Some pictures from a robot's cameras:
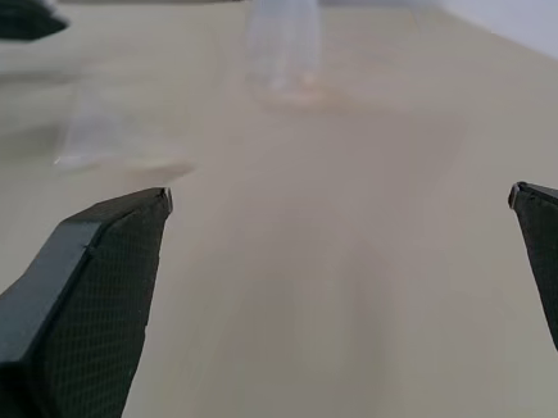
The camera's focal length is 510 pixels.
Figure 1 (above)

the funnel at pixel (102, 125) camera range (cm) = 35.7
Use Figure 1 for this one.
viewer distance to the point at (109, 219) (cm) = 7.8
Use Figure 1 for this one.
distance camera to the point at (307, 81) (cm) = 46.8
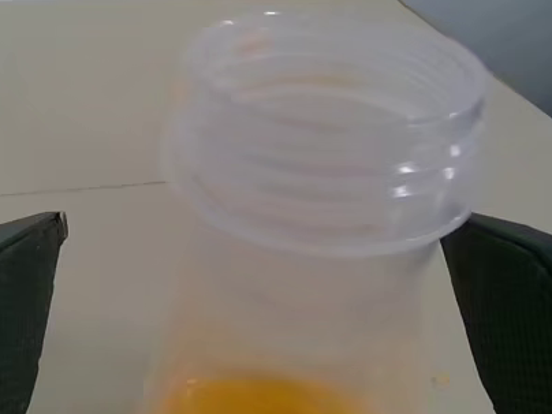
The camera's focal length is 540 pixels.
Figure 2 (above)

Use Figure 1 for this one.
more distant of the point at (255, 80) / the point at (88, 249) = point at (255, 80)
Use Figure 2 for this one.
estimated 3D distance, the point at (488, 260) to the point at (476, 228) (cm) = 0.6
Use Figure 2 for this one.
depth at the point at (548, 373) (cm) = 7.3
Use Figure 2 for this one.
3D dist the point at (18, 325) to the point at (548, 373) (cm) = 7.2
